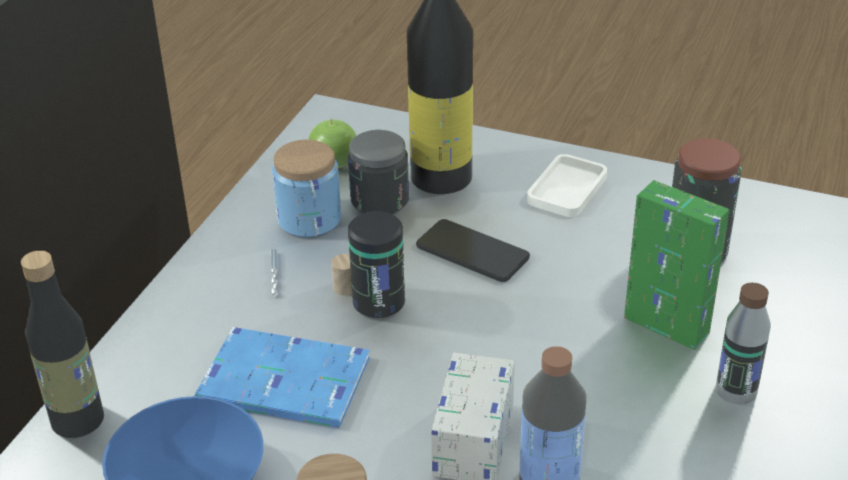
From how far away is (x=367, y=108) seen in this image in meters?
1.966

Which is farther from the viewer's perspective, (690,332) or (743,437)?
(690,332)

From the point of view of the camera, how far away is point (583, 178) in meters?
1.803

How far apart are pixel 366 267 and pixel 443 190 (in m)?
0.289

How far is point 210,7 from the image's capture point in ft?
11.884

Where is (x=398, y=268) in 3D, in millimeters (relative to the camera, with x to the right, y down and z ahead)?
(-31, 34, 1542)

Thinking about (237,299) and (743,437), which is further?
(237,299)

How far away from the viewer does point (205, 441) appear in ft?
4.620

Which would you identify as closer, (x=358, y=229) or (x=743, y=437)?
(x=743, y=437)

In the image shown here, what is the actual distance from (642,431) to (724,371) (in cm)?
11.6

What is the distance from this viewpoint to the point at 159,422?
1.407 metres

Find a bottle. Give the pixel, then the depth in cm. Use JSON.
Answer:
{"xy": [552, 420], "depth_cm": 126.6}

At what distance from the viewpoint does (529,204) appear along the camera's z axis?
1.760 m

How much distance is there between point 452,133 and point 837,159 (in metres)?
1.549

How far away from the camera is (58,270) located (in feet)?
6.373

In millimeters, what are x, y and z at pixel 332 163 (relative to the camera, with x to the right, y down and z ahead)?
(-120, -100, 1669)

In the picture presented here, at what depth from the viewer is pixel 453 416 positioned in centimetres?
134.5

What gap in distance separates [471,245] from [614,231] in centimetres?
19.6
